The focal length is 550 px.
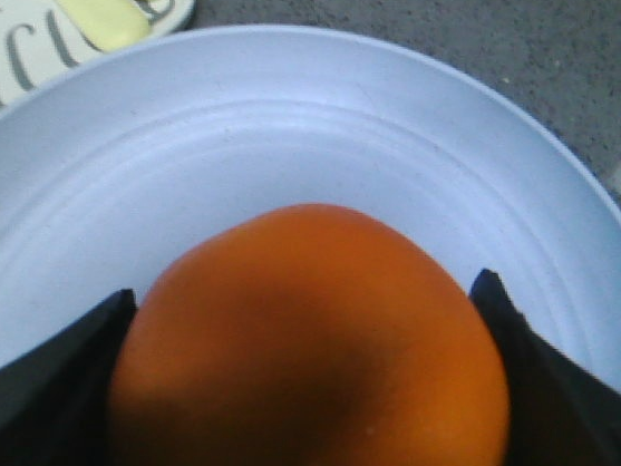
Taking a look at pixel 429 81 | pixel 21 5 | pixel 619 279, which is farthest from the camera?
pixel 21 5

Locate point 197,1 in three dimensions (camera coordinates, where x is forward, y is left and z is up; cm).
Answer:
(22.4, 4.6, 9.5)

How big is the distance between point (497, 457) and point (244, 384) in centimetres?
4.2

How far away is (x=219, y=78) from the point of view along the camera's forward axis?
7.34 inches

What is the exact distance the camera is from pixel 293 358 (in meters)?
0.082

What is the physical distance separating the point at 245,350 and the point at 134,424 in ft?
0.067

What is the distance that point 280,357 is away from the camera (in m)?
0.082

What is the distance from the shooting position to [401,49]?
0.184m

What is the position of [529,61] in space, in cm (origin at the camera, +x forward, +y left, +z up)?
(22.6, -9.1, 7.1)

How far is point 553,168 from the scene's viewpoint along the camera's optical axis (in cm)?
17.5

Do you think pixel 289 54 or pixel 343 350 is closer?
pixel 343 350

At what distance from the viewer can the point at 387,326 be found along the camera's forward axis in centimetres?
8.6

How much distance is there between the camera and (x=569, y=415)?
7.8cm

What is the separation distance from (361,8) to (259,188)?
0.098 meters

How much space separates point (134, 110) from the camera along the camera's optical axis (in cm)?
18.1

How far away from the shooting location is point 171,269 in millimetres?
101

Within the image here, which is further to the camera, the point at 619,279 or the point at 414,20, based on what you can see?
the point at 414,20

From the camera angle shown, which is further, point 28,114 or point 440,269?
point 28,114

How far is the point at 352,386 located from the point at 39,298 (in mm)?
124

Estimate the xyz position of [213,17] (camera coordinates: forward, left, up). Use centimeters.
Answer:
(22.2, 3.9, 8.8)

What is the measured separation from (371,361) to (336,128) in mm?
125

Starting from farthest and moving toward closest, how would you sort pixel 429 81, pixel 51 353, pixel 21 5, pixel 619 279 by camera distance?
1. pixel 21 5
2. pixel 429 81
3. pixel 619 279
4. pixel 51 353

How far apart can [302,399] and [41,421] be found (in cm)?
3.5
